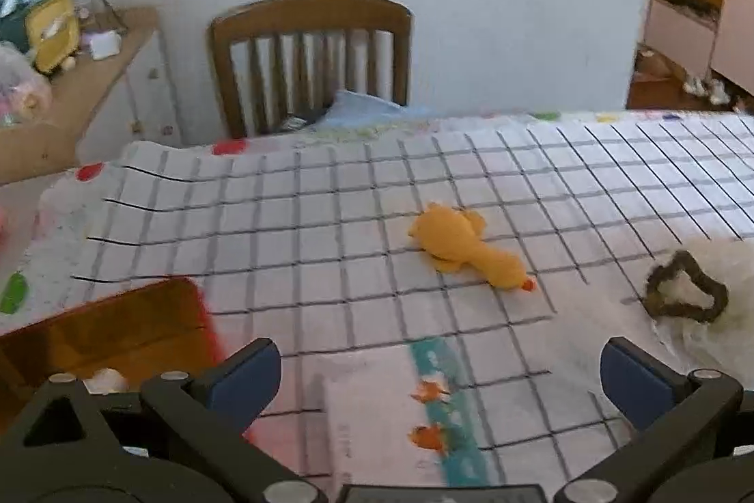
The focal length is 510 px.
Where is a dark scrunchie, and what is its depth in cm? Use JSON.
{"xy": [686, 296], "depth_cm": 35.9}
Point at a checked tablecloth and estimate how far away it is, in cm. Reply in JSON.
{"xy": [515, 176], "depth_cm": 53.0}
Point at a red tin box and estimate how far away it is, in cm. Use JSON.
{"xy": [99, 340], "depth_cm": 30.5}
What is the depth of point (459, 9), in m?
1.202
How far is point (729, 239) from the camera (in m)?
0.460
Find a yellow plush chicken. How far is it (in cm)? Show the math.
Pixel: (468, 248)
Edge pixels: (426, 207), (503, 291)
Size in the image = √((503 − 426)² + (291 − 207)²) = 114 px
Actual size ≈ 9.5 cm
Depth = focal length × actual size ÷ size in the image = 510 × 9.5 ÷ 114 = 42.5 cm
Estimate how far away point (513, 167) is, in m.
0.546
